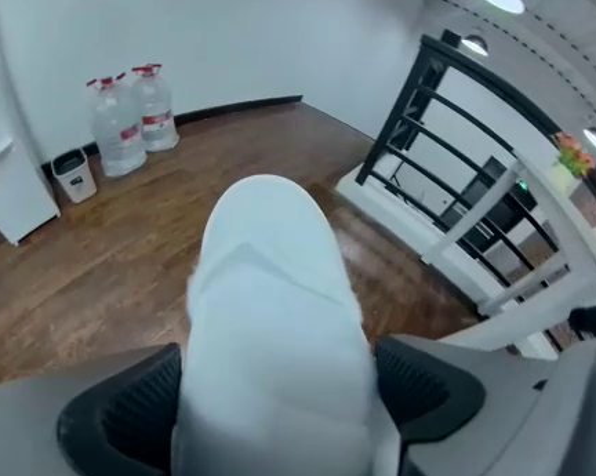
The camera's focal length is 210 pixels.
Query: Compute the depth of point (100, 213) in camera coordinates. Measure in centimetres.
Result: 75.0 cm.
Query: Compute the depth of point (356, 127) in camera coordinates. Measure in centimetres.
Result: 248.7 cm.
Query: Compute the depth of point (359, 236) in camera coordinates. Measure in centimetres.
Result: 116.3 cm.
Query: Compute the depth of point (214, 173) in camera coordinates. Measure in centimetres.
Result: 114.7 cm.
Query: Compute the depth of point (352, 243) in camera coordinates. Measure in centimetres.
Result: 111.2 cm.
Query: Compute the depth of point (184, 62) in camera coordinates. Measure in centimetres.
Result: 110.6 cm.
